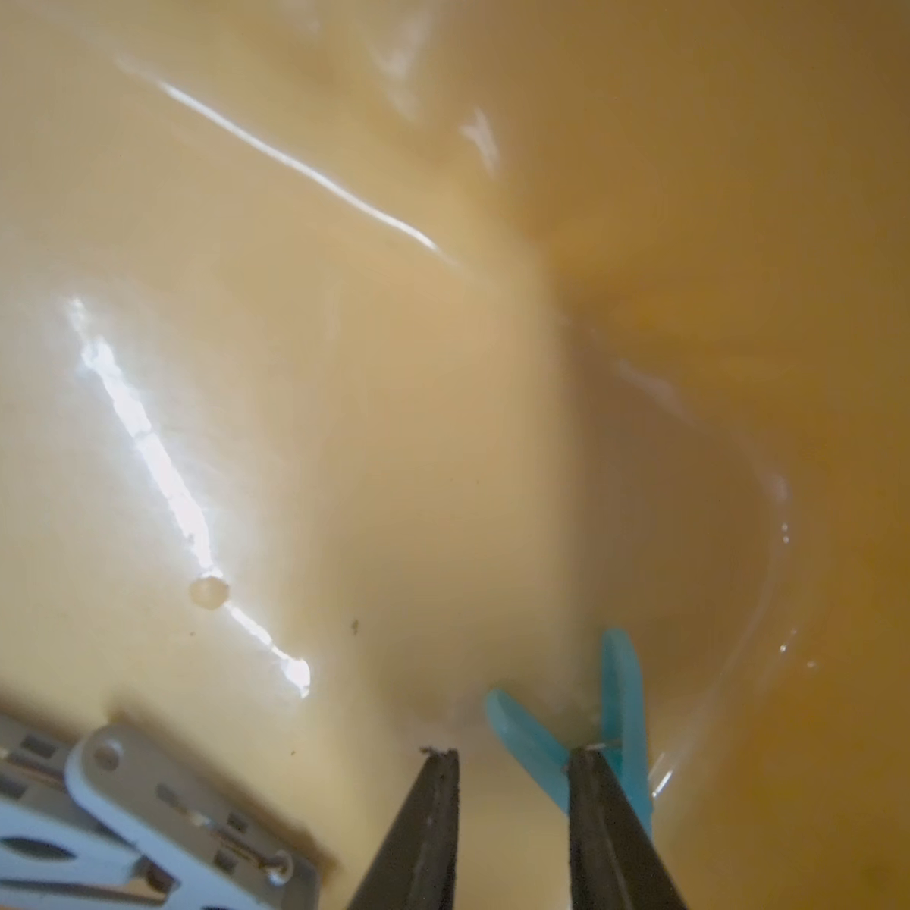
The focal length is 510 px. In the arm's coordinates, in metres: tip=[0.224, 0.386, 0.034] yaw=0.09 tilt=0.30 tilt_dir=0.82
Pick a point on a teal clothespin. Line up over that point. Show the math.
Teal clothespin: at (619, 708)
Where the gripper would land: (507, 730)
Gap right in the image ≈ 0.023 m
Gap up in the image ≈ 0.002 m
Image right, in the arm's axes = (cos(yaw), sin(yaw)) = (cos(0.09), sin(0.09)) = (0.996, 0.090)
Image up, in the arm's axes = (-sin(yaw), cos(yaw)) = (-0.090, 0.996)
Move = gap right · image right + gap up · image up = 0.023 · (0.996, 0.090) + 0.002 · (-0.090, 0.996) = (0.023, 0.004) m
Target = tip + move = (0.224, 0.386) + (0.023, 0.004) = (0.247, 0.390) m
Length of the move = √(0.023² + 0.004²) = 0.023 m
Lined up already (within 0.02 m)? 0.023 ≥ 0.02, so no
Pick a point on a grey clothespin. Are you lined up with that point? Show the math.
Grey clothespin: at (44, 818)
Where the gripper would land: (507, 730)
Gap right in the image ≈ -0.079 m
Gap up in the image ≈ 0.002 m
Image right, in the arm's axes = (cos(yaw), sin(yaw)) = (cos(0.09), sin(0.09)) = (0.996, 0.090)
Image up, in the arm's axes = (-sin(yaw), cos(yaw)) = (-0.090, 0.996)
Move = gap right · image right + gap up · image up = -0.079 · (0.996, 0.090) + 0.002 · (-0.090, 0.996) = (-0.079, -0.005) m
Target = tip + move = (0.224, 0.386) + (-0.079, -0.005) = (0.145, 0.381) m
Length of the move = √((-0.079)² + (-0.005)²) = 0.079 m
Lined up (within 0.02 m)? 0.079 ≥ 0.02, so no
